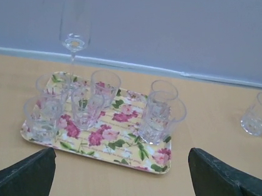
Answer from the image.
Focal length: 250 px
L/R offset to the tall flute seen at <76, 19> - 9.0 cm left.
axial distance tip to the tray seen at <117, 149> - 19.1 cm.
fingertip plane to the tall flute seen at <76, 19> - 33.9 cm.
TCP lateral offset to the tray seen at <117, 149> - 2.2 cm left.
